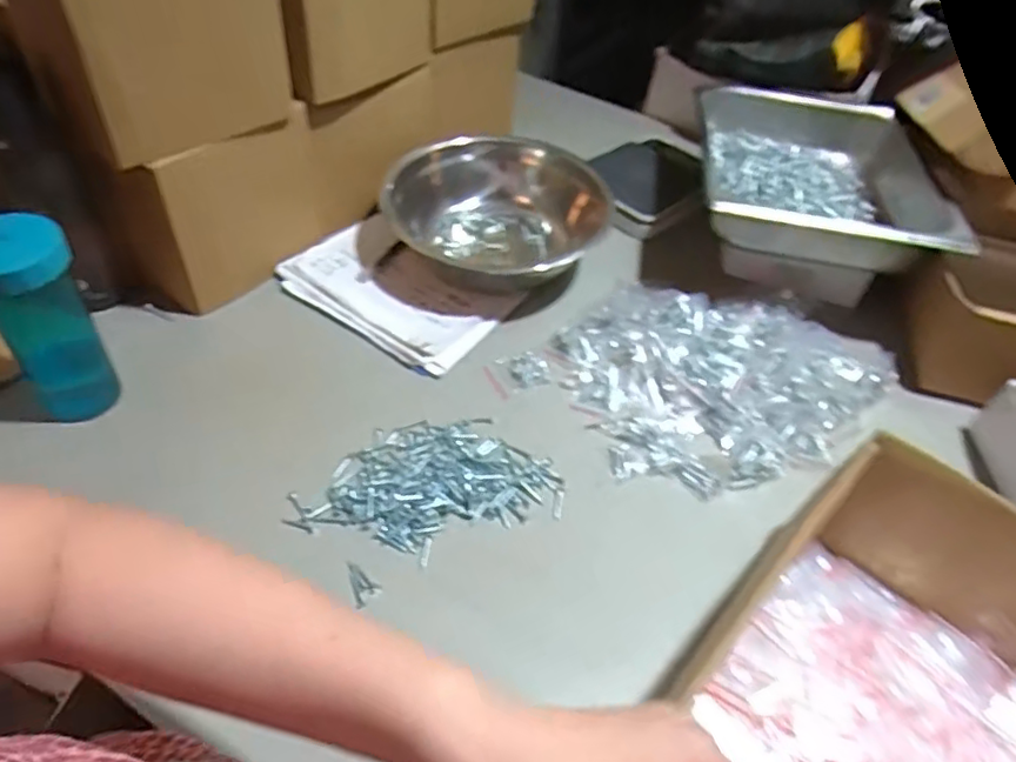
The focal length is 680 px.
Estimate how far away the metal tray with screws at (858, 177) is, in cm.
80.0
